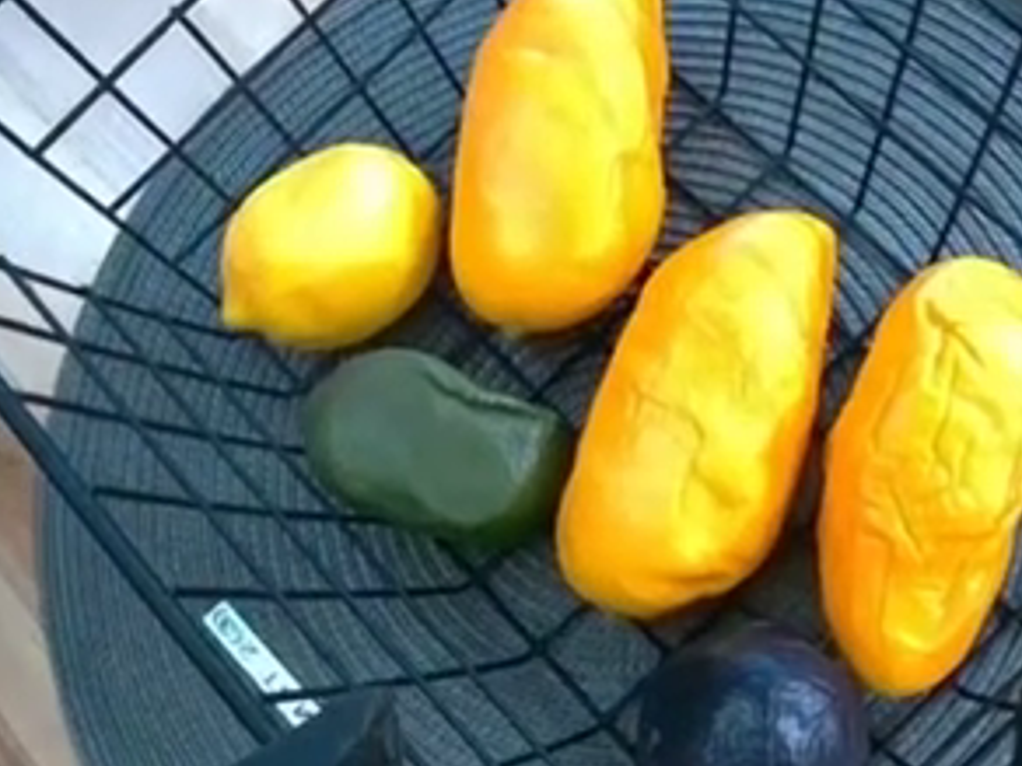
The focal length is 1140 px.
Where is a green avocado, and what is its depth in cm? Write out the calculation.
Pixel: (432, 449)
Opposite edges: (308, 395), (553, 500)
Span in pixels = sqrt((553 - 308)^2 + (500 - 395)^2) = 267 px
Actual span: about 7.3 cm
Distance from the camera = focal length * actual span / span in pixels = 1140 * 7.3 / 267 = 31.2 cm
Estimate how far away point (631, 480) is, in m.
0.286
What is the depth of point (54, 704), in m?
0.356
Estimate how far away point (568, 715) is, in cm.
32.9
